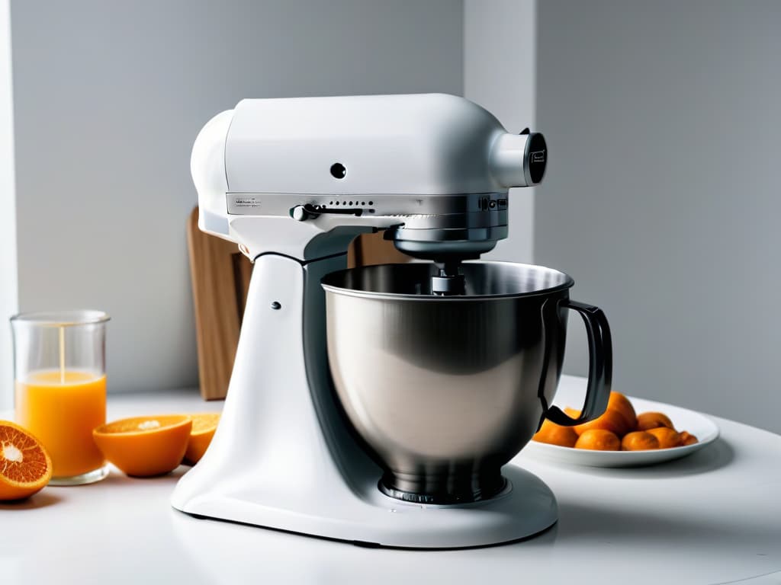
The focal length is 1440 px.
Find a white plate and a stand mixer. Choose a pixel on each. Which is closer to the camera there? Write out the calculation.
White plate: pixel (629, 457), depth: about 128.0 cm
Stand mixer: pixel (381, 331), depth: about 107.9 cm
Compare the depths: 107.9 < 128.0
Closer: stand mixer
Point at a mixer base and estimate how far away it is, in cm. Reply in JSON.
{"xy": [393, 515], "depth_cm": 110.6}
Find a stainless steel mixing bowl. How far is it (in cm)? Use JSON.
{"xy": [454, 369], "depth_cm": 107.0}
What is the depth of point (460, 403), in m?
1.078
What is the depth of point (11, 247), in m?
1.626
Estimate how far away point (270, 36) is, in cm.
175.2
